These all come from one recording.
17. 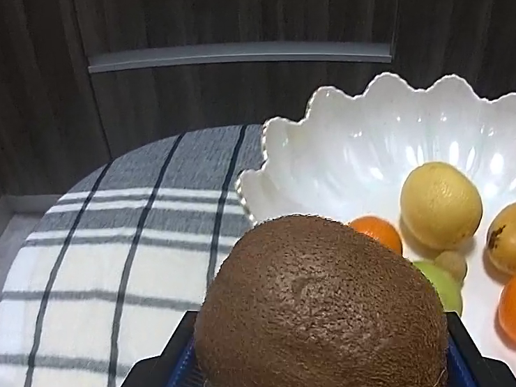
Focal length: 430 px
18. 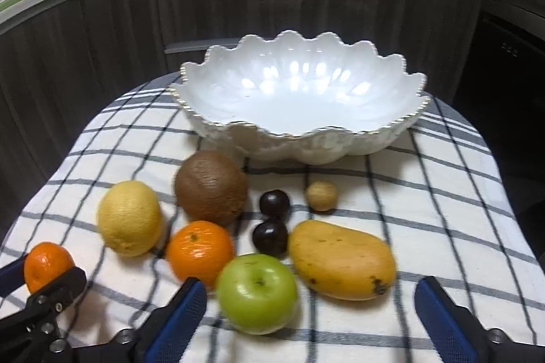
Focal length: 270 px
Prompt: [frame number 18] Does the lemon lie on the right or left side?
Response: Left.

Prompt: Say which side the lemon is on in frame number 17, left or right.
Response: Right.

